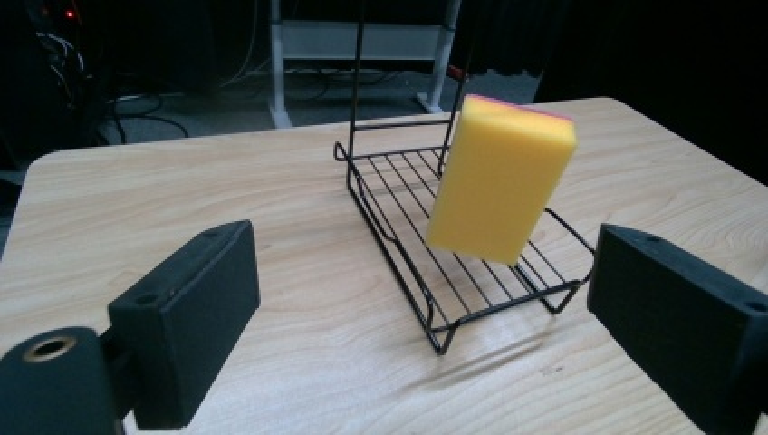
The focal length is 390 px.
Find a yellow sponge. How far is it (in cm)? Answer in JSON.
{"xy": [513, 145], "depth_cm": 23.0}
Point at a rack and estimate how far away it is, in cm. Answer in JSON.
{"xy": [459, 287], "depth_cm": 31.8}
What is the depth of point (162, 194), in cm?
34.7
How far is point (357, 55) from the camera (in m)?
0.312
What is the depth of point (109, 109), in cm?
157.3
